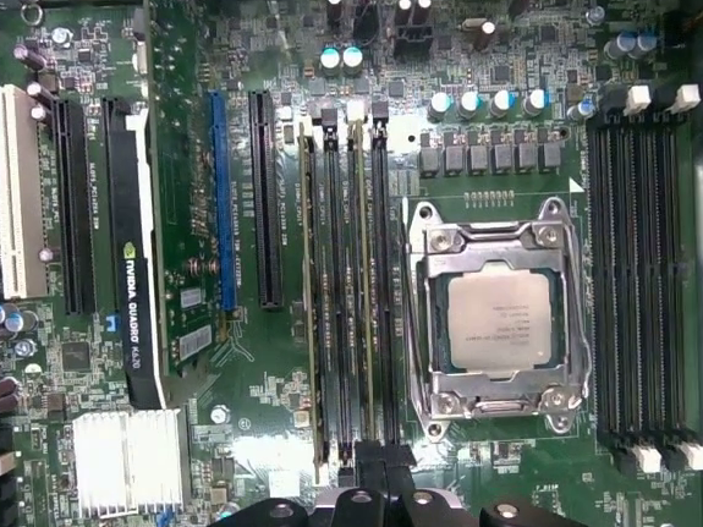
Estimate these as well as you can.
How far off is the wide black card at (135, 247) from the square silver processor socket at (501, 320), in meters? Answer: About 0.143 m.
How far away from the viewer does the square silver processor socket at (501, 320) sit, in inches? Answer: About 8.0 in.
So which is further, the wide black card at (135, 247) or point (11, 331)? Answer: Point (11, 331).
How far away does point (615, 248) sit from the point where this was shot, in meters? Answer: About 0.210 m.
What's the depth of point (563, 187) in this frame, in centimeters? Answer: About 21.0 cm.
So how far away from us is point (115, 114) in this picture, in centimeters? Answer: About 19.9 cm.
